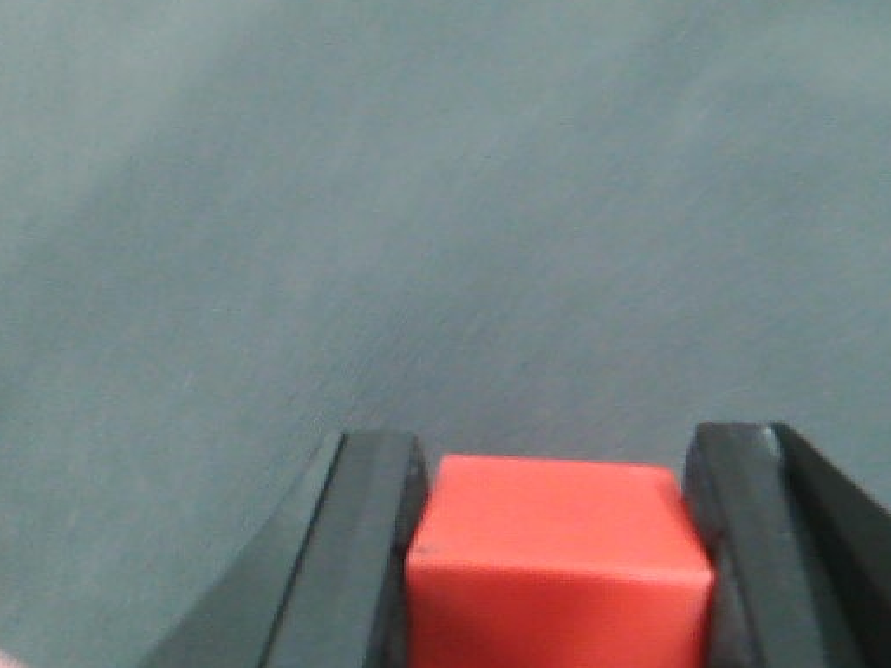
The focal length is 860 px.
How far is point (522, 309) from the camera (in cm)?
43.4
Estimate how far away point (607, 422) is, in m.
0.40
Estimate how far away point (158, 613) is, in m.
0.35
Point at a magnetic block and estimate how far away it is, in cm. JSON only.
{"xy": [559, 575], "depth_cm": 9.4}
